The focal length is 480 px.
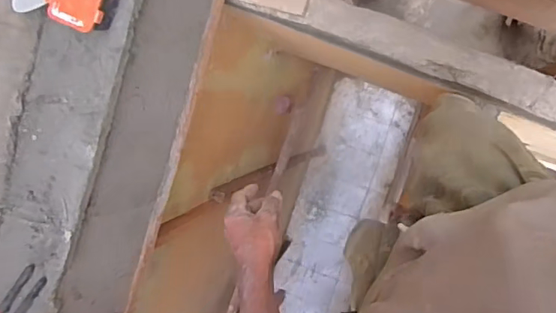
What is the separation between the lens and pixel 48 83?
0.922 meters

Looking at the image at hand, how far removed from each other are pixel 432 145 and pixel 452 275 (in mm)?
428

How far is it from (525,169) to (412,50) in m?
0.605

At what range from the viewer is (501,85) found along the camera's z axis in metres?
1.058

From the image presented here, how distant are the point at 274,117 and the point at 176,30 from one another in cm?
172.5

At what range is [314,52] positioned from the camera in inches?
100.86

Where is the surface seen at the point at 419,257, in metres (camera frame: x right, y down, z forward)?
(0.157, 0.111, 0.528)

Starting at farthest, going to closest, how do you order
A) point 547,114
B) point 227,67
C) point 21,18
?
1. point 227,67
2. point 547,114
3. point 21,18

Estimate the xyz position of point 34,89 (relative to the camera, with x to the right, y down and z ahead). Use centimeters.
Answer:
(-43.8, -12.3, 92.6)

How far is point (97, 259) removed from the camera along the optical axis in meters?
1.059

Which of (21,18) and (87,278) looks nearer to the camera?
(21,18)

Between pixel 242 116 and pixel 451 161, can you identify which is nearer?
pixel 451 161

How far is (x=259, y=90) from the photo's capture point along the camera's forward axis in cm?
237.6

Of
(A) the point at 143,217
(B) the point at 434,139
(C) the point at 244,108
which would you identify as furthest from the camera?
(C) the point at 244,108

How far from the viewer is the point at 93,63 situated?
899mm

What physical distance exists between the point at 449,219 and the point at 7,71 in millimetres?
778

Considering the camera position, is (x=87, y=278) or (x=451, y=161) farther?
(x=87, y=278)

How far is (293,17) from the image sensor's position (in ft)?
3.802

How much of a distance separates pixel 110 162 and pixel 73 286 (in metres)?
0.261

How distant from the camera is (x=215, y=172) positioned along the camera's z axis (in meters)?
2.051

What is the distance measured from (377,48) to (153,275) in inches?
44.62

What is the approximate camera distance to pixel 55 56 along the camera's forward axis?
0.917 metres

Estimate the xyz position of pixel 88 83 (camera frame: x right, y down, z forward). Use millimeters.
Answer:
(-336, -132, 905)
